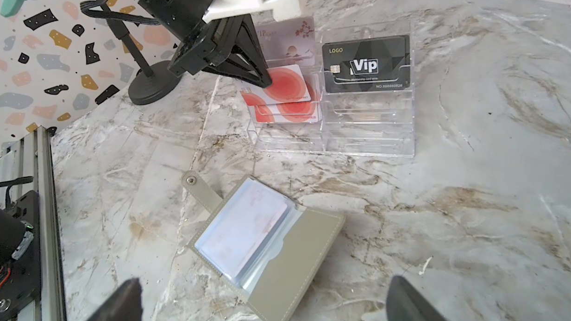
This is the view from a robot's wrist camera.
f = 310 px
Prompt: Can you tell me the distance from the gripper's fingers to the black card at (365,66)?
Response: ~26.8 cm

